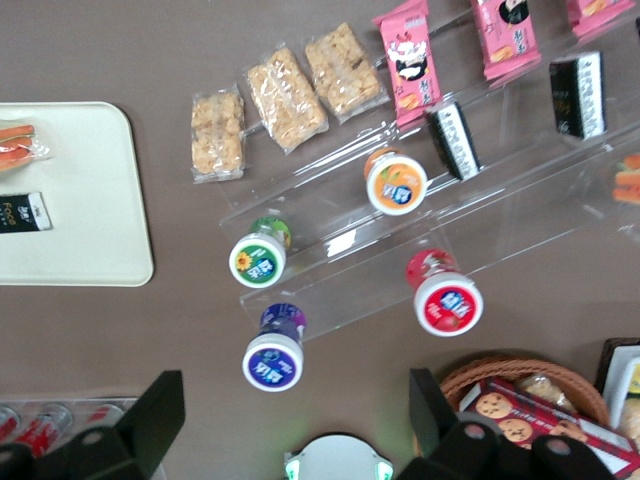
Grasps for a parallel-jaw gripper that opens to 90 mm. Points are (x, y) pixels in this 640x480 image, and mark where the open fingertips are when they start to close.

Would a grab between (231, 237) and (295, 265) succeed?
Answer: Yes

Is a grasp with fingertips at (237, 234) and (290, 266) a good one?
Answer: Yes

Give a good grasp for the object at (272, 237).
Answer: [[230, 272], [292, 226]]

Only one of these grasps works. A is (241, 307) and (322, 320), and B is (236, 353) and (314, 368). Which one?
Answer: B

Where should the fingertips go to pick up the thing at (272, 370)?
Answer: [[240, 339], [313, 358]]

